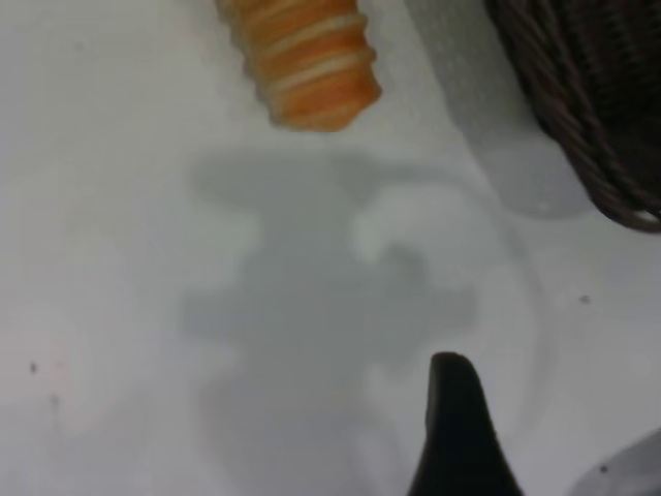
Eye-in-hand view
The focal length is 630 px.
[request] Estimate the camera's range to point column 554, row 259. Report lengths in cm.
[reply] 35.2 centimeters.
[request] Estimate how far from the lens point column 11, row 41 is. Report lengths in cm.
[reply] 32.3 centimeters.
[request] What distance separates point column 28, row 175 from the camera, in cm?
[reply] 33.0 centimeters.
